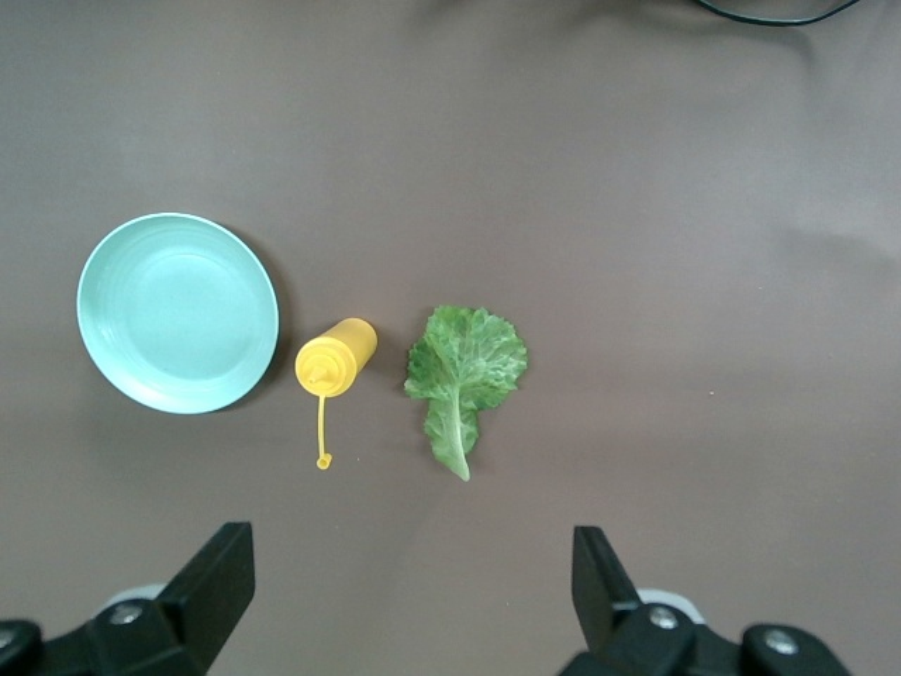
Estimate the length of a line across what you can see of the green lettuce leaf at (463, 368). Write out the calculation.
Actual size ≈ 14.1 cm
Endpoints: (428, 436), (492, 314)
Size in the image = sqrt((492 - 428)^2 + (436 - 314)^2) = 138 px
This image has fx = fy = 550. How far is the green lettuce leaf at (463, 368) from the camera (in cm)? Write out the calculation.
Depth = focal length * actual size / size in the image = 550 * 14.1 / 138 = 56.2 cm
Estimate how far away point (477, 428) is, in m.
0.57
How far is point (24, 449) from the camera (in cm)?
58.6
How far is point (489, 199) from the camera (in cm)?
53.6
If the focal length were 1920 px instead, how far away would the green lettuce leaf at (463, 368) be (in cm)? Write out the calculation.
Depth = focal length * actual size / size in the image = 1920 * 14.1 / 138 = 196.2 cm
